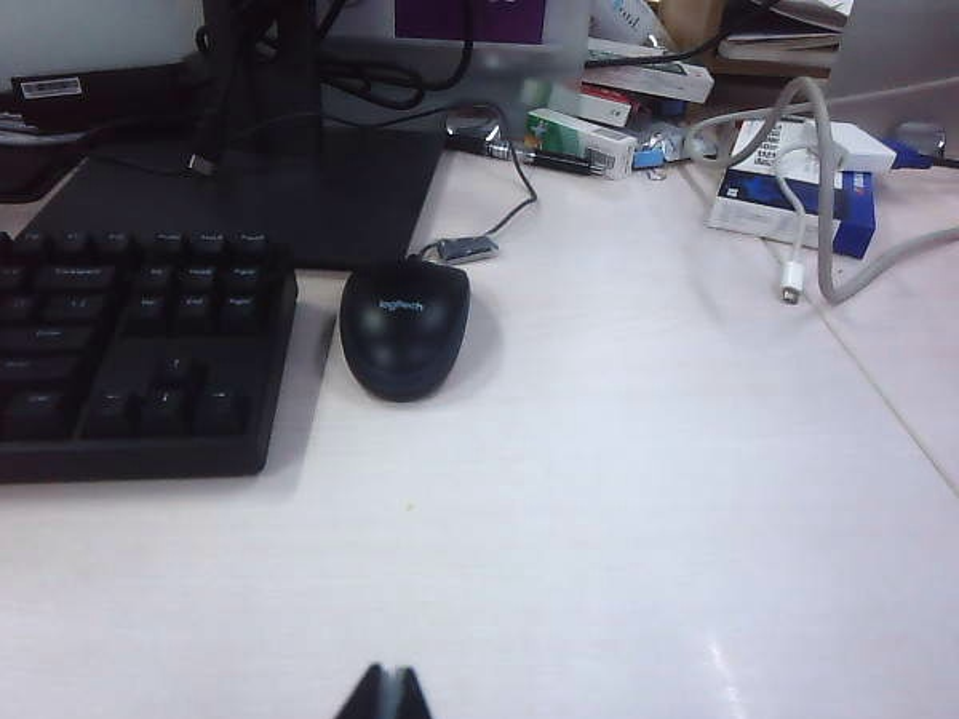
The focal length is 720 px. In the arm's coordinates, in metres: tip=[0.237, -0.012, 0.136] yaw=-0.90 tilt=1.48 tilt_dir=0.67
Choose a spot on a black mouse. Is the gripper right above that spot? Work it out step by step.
Black mouse: at (406, 323)
Where the gripper would land: below the image
Error right in the image ≈ -0.018 m
Error up in the image ≈ 0.227 m
Image right, in the arm's axes = (cos(yaw), sin(yaw)) = (cos(-0.90), sin(-0.90)) = (0.622, -0.783)
Image up, in the arm's axes = (-sin(yaw), cos(yaw)) = (0.783, 0.622)
Move = error right × image right + error up × image up = -0.018 × (0.622, -0.783) + 0.227 × (0.783, 0.622) = (0.167, 0.155) m
Goal = tip + move = (0.237, -0.012) + (0.167, 0.155) = (0.404, 0.143) m
Length of the move = √(0.167² + 0.155²) = 0.228 m
Lined up (within 0.02 m)? 0.228 ≥ 0.02, so no
